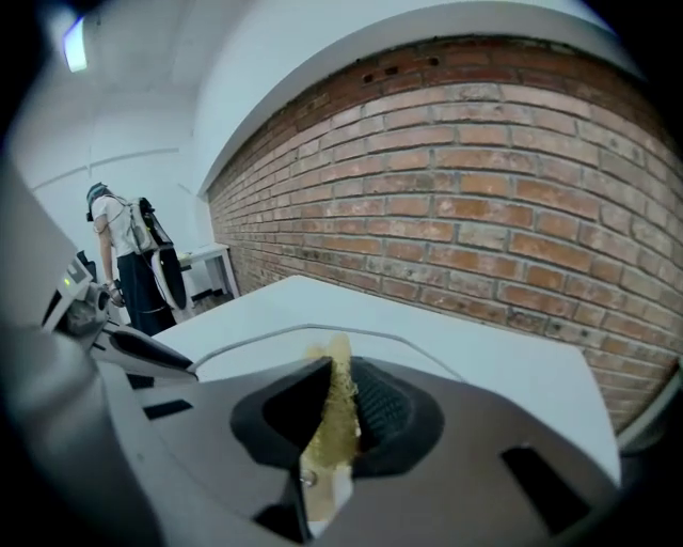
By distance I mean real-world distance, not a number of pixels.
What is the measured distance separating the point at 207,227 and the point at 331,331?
2.298 m

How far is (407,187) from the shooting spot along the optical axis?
1.169 ft

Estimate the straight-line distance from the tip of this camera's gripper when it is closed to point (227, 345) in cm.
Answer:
25.0

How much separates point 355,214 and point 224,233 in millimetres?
1501

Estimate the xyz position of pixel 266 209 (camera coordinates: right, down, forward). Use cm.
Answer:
(-40.0, -34.4, 76.2)

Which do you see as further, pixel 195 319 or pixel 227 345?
pixel 195 319

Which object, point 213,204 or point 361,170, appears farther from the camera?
point 213,204

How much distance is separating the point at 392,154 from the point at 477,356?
1.545 feet

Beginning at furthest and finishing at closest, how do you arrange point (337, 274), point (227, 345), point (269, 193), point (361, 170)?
1. point (269, 193)
2. point (337, 274)
3. point (361, 170)
4. point (227, 345)

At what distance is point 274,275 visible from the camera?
893mm

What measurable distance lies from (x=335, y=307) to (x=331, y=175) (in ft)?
1.354

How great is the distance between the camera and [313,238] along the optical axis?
2.007 feet

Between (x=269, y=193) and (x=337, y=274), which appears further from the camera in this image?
(x=269, y=193)

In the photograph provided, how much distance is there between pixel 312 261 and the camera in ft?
2.150

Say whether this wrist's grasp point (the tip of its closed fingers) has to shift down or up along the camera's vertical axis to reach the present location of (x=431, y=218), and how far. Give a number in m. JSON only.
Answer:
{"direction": "up", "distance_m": 0.190}

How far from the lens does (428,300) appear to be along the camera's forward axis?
1.350ft

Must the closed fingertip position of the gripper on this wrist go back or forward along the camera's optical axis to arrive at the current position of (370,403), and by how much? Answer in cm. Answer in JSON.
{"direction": "back", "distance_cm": 2.7}

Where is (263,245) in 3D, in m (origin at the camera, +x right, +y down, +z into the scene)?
(-0.470, -0.181, 0.884)

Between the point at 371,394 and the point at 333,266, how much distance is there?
523mm

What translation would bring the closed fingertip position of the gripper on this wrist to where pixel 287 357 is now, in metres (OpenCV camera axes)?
(-0.078, 0.072, 0.119)

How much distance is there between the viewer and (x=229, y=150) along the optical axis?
2.314ft

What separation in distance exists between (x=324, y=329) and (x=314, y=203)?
0.456 meters

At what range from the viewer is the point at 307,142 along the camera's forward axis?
482mm

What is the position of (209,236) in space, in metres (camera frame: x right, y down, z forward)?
(-1.712, -0.505, 1.700)

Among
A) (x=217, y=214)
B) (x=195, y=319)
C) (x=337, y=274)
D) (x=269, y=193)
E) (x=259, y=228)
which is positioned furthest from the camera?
(x=217, y=214)

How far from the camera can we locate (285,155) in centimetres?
56.7

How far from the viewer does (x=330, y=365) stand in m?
0.103
